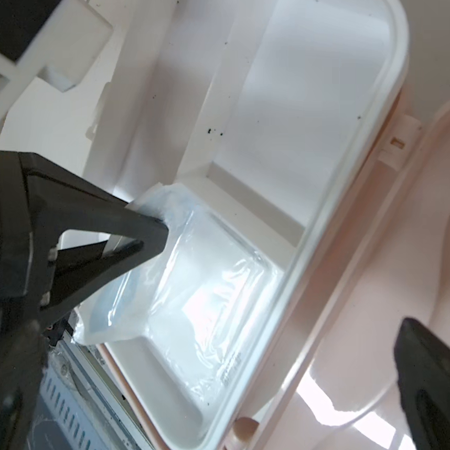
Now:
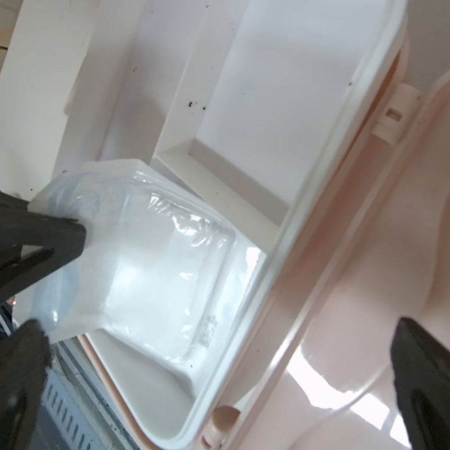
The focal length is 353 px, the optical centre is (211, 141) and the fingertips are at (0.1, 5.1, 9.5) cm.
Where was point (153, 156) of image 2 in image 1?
[175, 179]
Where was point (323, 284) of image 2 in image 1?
[333, 302]
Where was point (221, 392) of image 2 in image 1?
[241, 404]
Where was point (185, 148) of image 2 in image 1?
[204, 172]
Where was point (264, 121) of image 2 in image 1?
[277, 146]
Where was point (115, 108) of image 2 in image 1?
[134, 134]
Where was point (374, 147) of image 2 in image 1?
[380, 172]
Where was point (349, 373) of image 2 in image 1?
[353, 394]
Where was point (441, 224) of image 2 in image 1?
[445, 240]
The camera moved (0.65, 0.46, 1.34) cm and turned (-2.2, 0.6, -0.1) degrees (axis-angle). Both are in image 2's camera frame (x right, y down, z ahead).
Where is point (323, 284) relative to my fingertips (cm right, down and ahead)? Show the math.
Same point in image 1: (333, 302)
Lens distortion: small
Without the rotation = (333, 302) rotated by (2.2, -0.6, 0.1) degrees = (327, 286)
Parallax in x = 327 - 323 = 4 px, too small to triangulate
Depth ≈ 14.2 cm
Right of the camera ≈ 4.5 cm
Down from the camera ≈ 5.3 cm
Offset = (right, down, depth) - fingertips = (4.5, 5.3, 14.2) - (0.1, 5.1, 9.5) = (4.4, 0.2, 4.7) cm
Between the fingers? no
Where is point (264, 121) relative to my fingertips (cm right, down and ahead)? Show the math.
Same point in image 1: (277, 146)
Lens distortion: small, but non-square pixels can throw off triangulation
Depth ≈ 16.9 cm
Right of the camera = (x - centre x) · depth / focal length = (264 - 211) · 16.9 / 353 = 2.5 cm
Down from the camera = (y - centre y) · depth / focal length = (121 - 141) · 16.9 / 353 = -1.0 cm
Offset = (right, down, depth) - fingertips = (2.5, -1.0, 16.9) - (0.1, 5.1, 9.5) = (2.4, -6.1, 7.4) cm
Between the fingers? no
